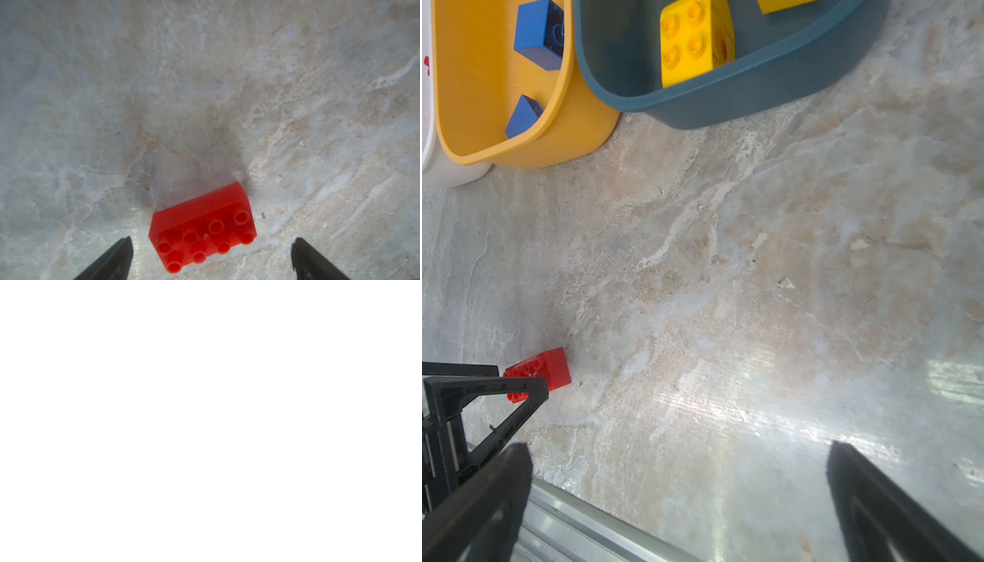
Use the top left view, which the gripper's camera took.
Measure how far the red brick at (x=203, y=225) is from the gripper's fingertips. Looks like 1.2 cm.
